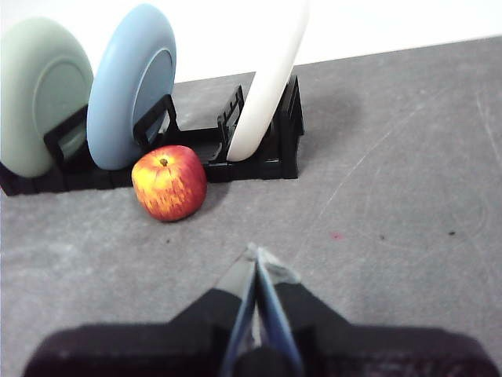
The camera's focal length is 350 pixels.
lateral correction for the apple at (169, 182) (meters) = left: 0.080
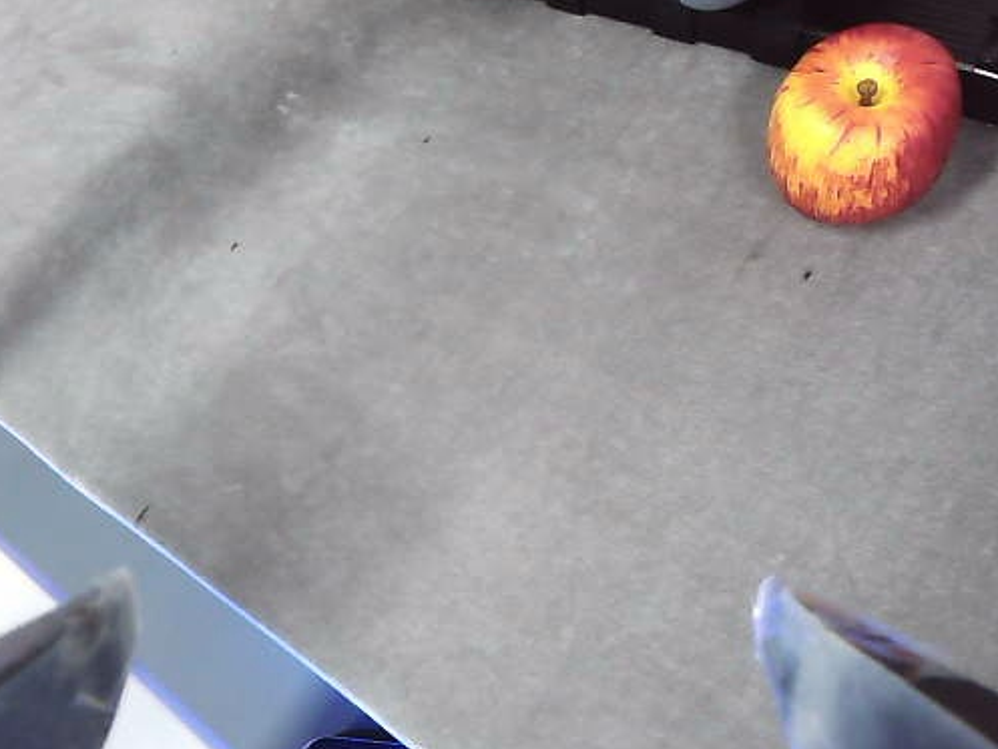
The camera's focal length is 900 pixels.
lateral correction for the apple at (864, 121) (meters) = right: 0.153
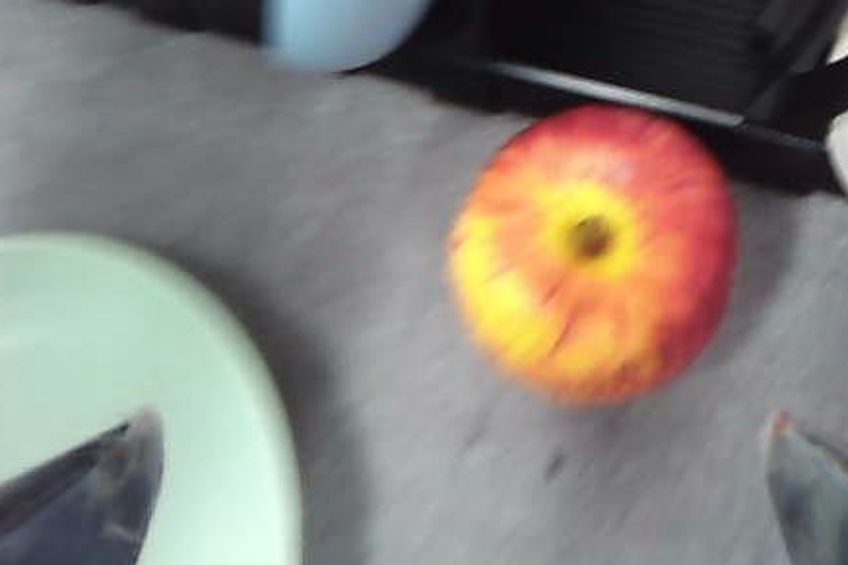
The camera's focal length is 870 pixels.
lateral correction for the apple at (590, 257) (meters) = right: 0.028
